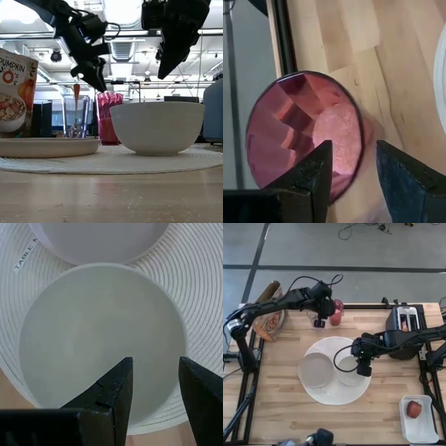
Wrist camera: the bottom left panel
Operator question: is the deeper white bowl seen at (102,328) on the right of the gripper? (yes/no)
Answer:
No
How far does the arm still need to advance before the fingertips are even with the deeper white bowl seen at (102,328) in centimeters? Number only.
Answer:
13.8
